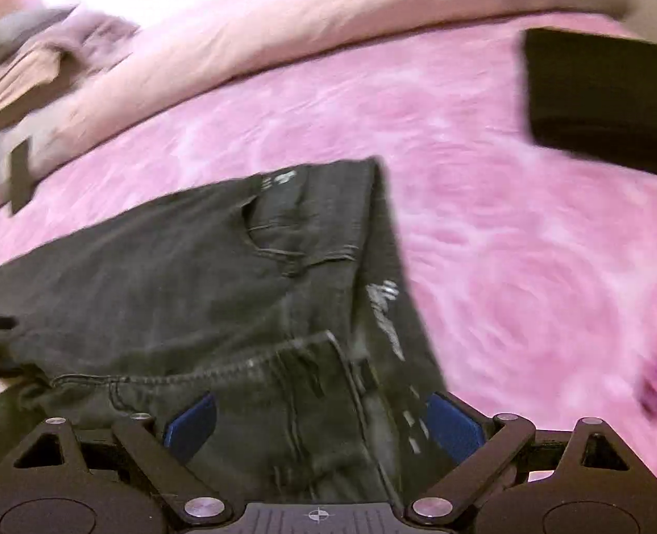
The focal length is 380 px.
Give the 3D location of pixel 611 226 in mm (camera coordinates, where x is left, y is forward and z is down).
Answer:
(-227, 251, -38)

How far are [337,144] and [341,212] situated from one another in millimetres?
116

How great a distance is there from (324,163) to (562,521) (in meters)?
0.359

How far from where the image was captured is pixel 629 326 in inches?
7.92

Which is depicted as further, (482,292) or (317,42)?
(317,42)

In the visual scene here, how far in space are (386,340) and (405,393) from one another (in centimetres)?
3.6

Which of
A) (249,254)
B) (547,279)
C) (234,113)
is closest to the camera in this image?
(547,279)

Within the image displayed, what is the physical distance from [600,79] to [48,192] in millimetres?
848

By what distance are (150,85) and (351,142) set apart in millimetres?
412

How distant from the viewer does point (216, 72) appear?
55.8cm

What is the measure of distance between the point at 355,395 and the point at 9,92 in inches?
36.53

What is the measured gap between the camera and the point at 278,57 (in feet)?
1.827

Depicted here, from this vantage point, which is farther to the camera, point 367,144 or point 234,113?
point 234,113

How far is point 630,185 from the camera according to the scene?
0.271 metres

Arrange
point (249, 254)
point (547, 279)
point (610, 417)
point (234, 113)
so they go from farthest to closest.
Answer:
point (234, 113), point (249, 254), point (547, 279), point (610, 417)

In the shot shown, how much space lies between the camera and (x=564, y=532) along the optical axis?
44mm

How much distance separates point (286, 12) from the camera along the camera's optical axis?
52.7 centimetres

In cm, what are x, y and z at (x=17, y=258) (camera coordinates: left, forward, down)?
(48.4, 46.5, -2.7)

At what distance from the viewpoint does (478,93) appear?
1.305 ft

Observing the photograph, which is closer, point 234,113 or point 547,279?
point 547,279

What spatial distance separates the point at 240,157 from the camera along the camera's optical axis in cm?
42.0

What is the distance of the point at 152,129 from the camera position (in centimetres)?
55.7

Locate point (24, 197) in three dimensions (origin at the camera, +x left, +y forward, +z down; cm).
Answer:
(59.8, 58.9, -15.5)
